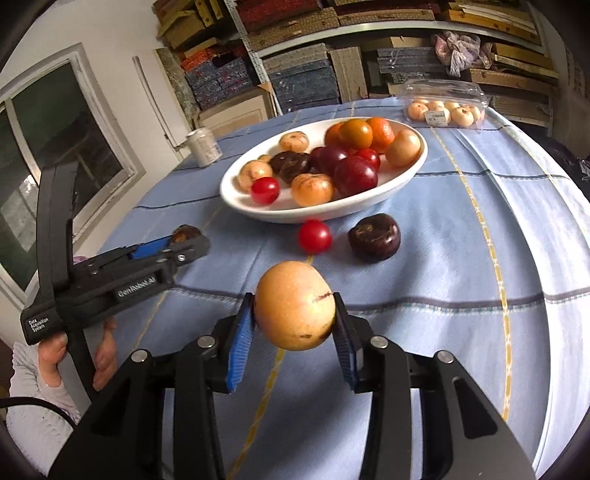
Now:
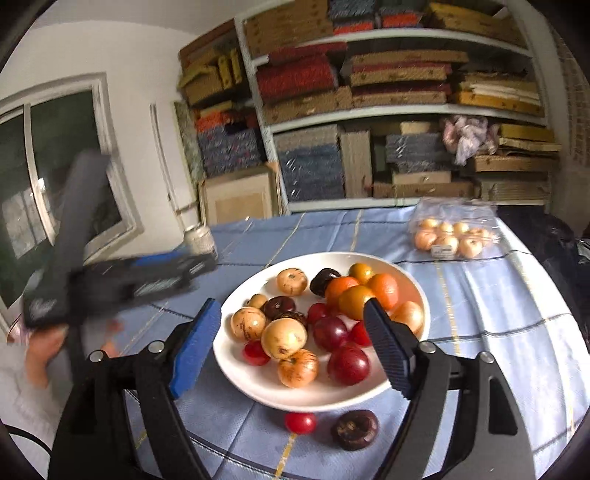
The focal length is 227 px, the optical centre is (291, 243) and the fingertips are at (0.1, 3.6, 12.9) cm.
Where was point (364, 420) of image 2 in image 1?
[383, 219]
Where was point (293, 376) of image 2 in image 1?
[303, 186]
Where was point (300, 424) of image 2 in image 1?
[315, 237]
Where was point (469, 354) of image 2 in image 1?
[476, 184]
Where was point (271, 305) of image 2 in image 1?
[276, 159]
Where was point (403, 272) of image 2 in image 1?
[397, 121]
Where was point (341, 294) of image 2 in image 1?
[339, 130]
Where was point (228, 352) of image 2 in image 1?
[239, 201]
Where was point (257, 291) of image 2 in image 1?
[262, 154]
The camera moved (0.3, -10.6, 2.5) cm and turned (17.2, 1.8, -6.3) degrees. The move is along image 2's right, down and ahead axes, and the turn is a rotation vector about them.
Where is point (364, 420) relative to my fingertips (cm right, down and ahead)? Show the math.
In image 1: (383, 219)
Lens distortion: too large to triangulate
Estimated depth ≈ 13.7 cm
Right of the camera ≈ 6.1 cm
Down from the camera ≈ 14.5 cm
Offset = (right, down, depth) - fingertips = (6.1, 14.5, 13.7) - (0.1, 3.6, 12.9) = (6.0, 10.9, 0.8) cm
Between the fingers? no
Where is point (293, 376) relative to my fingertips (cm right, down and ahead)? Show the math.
In image 1: (303, 186)
Lens distortion: too large to triangulate
Estimated depth ≈ 18.4 cm
Right of the camera ≈ 0.2 cm
Down from the camera ≈ 12.3 cm
Offset = (right, down, depth) - fingertips = (0.2, 12.3, 18.4) - (0.1, 3.6, 12.9) = (0.1, 8.7, 5.5) cm
Between the fingers? no
